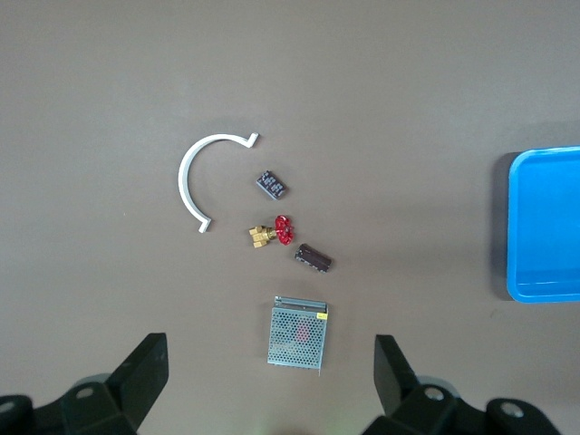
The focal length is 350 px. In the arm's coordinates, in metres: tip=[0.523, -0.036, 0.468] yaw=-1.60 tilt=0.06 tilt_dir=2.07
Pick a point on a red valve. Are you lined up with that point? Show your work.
Red valve: at (285, 233)
Spot straight below the gripper: (301, 224)
Error right in the image: about -0.027 m
Error up in the image: about -0.010 m
Image right, in the arm's axes = (cos(yaw), sin(yaw)) = (cos(-1.60), sin(-1.60)) = (-0.029, -1.000)
Image up, in the arm's axes = (-sin(yaw), cos(yaw)) = (1.000, -0.029)
Move = error right * image right + error up * image up = -0.027 * (-0.029, -1.000) + (-0.010) * (1.000, -0.029) = (-0.009, 0.027) m
New position = tip + move = (0.523, -0.036) + (-0.009, 0.027) = (0.514, -0.009) m
Length of the move = sqrt((-0.009)^2 + 0.027^2) = 0.028 m
Lined up (within 0.02 m)? 0.028 >= 0.02, so no
